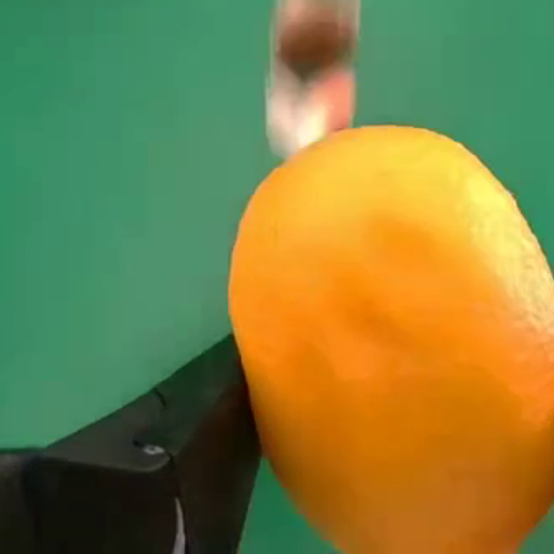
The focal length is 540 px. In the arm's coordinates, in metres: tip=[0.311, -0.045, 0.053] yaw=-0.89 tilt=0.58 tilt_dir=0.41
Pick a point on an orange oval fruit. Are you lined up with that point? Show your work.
Orange oval fruit: pixel (401, 338)
Where the gripper would land: (389, 353)
Offset right in the image ≈ -0.007 m (as if seen from straight overhead; perspective puts the point's pixel right of the landing spot)
Offset up in the image ≈ 0.001 m
Image right, in the arm's axes = (cos(yaw), sin(yaw)) = (cos(-0.89), sin(-0.89)) = (0.629, -0.777)
Image up, in the arm's axes = (-sin(yaw), cos(yaw)) = (0.777, 0.629)
Move = offset right × image right + offset up × image up = -0.007 × (0.629, -0.777) + 0.001 × (0.777, 0.629) = (-0.004, 0.006) m
Target = tip + move = (0.311, -0.045) + (-0.004, 0.006) = (0.307, -0.039) m
Length of the move = √((-0.004)² + 0.006²) = 0.007 m
Lined up (within 0.02 m)? 0.007 < 0.02, so yes
